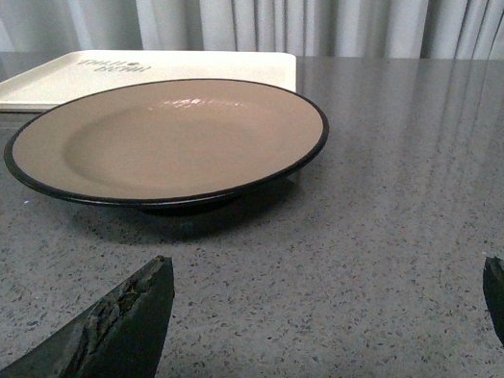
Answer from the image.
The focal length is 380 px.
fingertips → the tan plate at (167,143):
251 millimeters
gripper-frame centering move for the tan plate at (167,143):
110 millimeters to the left, 62 millimeters down
